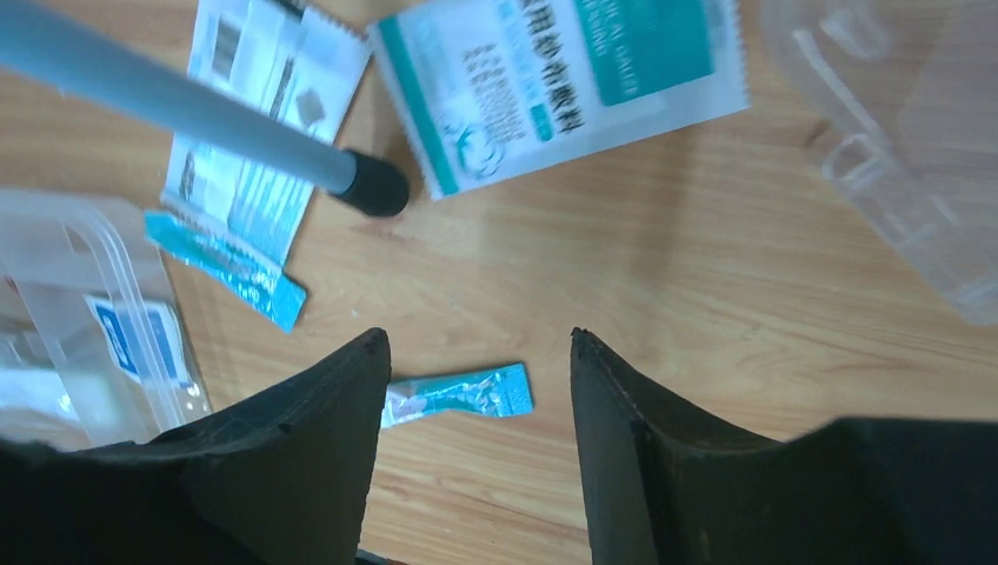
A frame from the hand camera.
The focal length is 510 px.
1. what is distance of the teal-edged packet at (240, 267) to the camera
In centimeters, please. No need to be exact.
Looks like 21 centimeters.
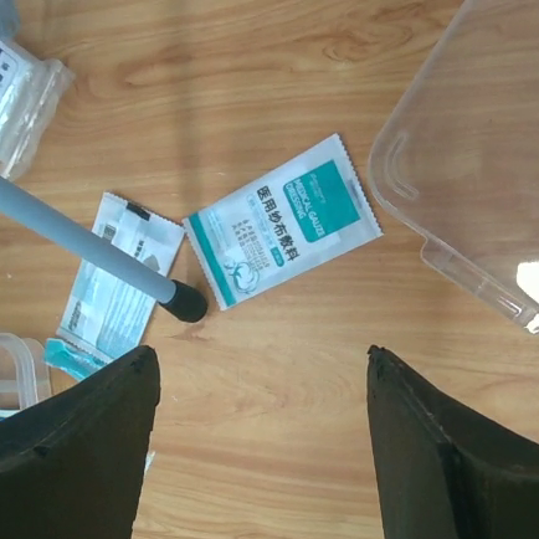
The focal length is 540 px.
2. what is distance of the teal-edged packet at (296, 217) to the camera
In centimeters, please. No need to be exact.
Looks like 30 centimeters.
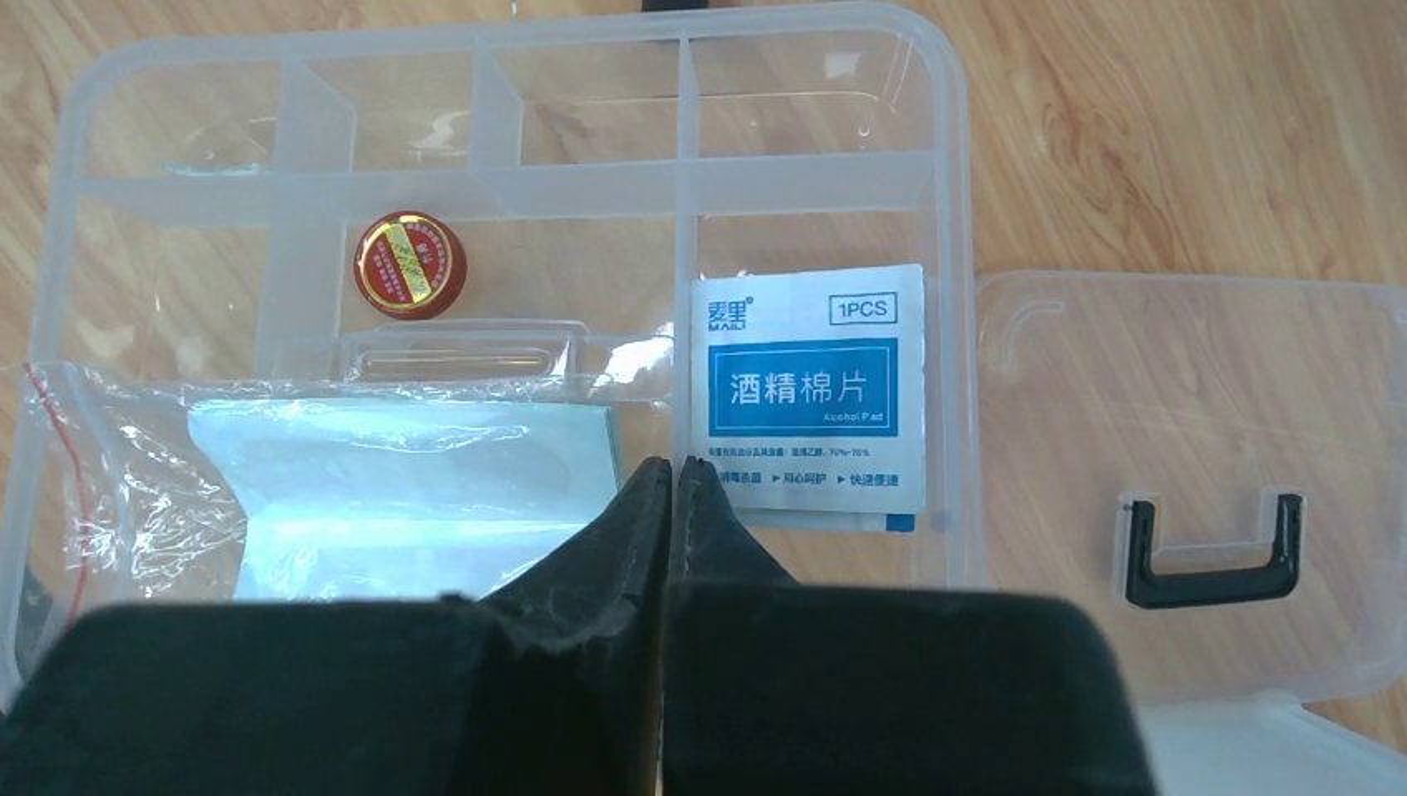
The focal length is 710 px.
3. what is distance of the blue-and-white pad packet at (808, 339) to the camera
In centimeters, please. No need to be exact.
Looks like 14 centimeters.
